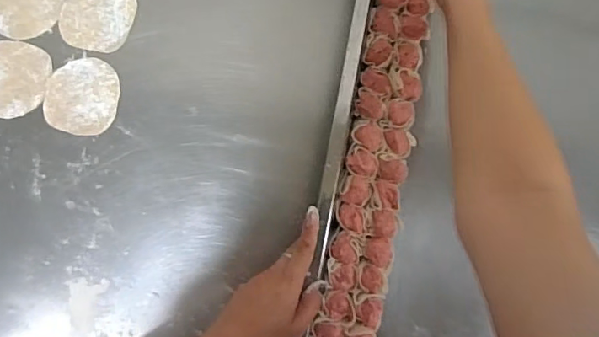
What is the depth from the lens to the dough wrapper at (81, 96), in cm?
55.7
